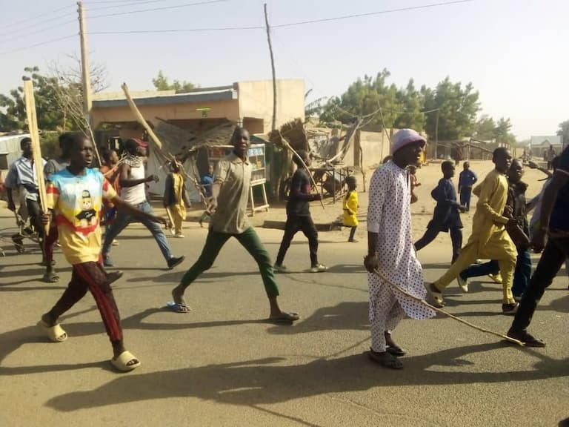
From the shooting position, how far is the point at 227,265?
21.4 ft

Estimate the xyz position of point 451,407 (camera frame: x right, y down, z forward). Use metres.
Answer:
(1.02, 1.18, 2.75)

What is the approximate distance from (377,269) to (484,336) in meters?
1.38

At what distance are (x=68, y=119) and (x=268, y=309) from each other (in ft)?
81.5

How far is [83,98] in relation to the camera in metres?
17.2

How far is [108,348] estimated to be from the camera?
368 centimetres

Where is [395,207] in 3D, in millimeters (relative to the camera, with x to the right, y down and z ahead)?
(772, -44, 3141)

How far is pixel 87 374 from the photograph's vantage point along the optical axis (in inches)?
127

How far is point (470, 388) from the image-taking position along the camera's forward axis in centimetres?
298

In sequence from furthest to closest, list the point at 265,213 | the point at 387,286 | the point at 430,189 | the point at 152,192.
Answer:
1. the point at 430,189
2. the point at 152,192
3. the point at 265,213
4. the point at 387,286

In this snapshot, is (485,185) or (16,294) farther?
(16,294)

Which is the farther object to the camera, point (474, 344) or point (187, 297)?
point (187, 297)

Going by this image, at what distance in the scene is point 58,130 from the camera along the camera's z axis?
24219 millimetres

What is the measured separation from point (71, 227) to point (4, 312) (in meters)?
2.01

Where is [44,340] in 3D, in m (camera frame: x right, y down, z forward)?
(-2.05, 1.08, 3.84)

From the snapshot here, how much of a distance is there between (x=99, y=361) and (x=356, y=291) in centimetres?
288

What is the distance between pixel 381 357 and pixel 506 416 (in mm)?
892

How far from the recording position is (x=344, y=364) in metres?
3.35

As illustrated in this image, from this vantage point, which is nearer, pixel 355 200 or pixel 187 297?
pixel 187 297

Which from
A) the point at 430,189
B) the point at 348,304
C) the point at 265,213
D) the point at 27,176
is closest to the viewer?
the point at 348,304

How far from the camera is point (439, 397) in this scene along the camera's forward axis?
2.86 m

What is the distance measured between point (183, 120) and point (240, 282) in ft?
37.2

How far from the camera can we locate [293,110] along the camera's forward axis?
18.7m
